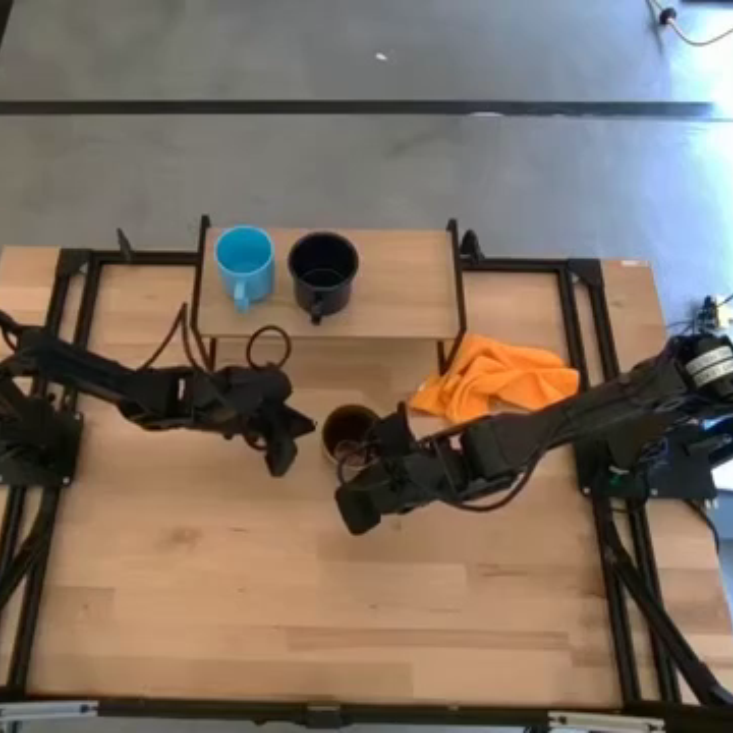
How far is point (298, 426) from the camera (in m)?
0.95
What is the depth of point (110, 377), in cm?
78.2
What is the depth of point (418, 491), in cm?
70.7
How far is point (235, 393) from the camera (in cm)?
81.4
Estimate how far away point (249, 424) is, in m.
0.91
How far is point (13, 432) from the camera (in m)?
0.89
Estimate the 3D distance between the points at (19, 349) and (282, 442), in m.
0.35
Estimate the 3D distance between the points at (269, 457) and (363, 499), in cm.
15.8
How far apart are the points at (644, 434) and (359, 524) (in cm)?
40.2
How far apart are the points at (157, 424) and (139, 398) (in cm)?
4.9
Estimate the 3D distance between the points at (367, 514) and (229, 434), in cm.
23.3
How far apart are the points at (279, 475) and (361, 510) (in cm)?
14.8
